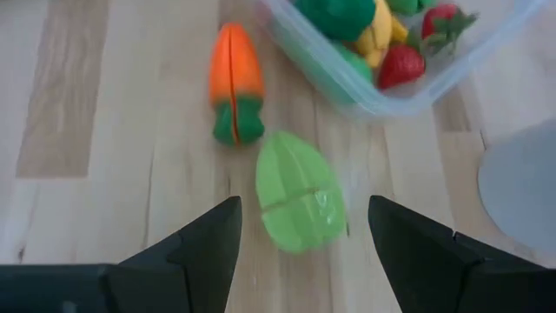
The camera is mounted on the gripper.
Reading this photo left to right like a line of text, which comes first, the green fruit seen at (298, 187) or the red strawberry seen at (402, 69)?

the green fruit

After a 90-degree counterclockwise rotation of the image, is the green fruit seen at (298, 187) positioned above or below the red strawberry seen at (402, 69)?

below

